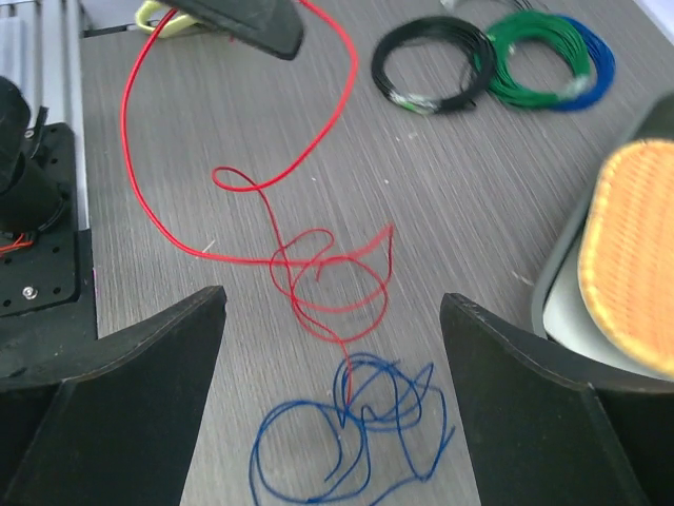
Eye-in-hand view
Point (181, 136) has a depth from the camera of 0.430 m.
Comparing point (520, 101) and point (310, 322), the smaller distance from the camera belongs to point (310, 322).
In the comparison between point (571, 70) and point (97, 239), the closer to the camera is point (97, 239).
Point (173, 410) is at a depth of 0.106 m.
From the lens, point (623, 250) is about 0.309 m away.
